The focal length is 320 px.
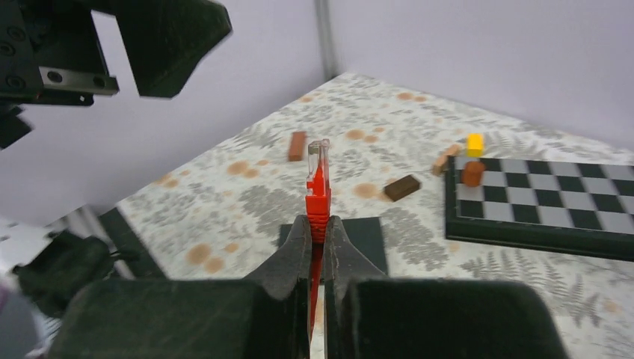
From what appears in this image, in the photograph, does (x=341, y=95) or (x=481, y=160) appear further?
(x=341, y=95)

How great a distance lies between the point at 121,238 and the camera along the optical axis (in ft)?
1.932

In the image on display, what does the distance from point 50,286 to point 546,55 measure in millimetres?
820

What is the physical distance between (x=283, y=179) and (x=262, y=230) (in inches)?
5.02

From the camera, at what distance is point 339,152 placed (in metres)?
0.677

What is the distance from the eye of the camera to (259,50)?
800 mm

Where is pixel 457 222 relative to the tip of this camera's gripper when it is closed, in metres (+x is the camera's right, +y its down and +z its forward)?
(0.196, 0.037, 0.309)

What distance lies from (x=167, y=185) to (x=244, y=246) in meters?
0.263

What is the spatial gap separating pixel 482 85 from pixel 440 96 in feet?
0.352

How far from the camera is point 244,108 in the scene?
0.840 m

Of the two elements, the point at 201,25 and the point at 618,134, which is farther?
the point at 618,134

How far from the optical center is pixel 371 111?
30.80 inches

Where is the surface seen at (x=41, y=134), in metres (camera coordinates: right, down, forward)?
(-0.492, -0.085, 0.564)

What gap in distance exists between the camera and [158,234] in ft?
1.874

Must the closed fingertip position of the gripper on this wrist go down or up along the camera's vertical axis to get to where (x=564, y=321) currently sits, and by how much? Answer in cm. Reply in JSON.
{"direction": "down", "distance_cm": 14.4}

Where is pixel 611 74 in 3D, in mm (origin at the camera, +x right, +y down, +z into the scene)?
(488, -182, 535)

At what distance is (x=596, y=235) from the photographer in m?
0.414

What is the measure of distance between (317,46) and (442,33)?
0.364m

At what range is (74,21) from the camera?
16.7 centimetres

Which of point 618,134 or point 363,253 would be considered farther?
point 618,134

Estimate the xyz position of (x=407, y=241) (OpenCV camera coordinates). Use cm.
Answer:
(13.2, 8.8, 48.9)

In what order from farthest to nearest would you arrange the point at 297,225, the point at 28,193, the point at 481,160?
the point at 28,193 > the point at 481,160 > the point at 297,225

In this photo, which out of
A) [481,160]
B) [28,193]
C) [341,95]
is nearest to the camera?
[481,160]

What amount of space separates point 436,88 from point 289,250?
0.786 meters

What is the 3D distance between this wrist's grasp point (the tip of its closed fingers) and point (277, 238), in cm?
38.9

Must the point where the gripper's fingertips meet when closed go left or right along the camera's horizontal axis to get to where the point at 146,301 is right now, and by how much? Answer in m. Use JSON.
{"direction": "left", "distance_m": 0.017}

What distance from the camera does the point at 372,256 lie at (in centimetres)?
44.8
